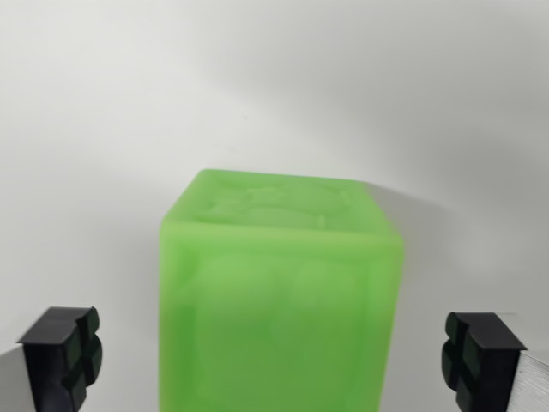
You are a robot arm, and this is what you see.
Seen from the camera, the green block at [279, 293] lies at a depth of 10.0 cm.
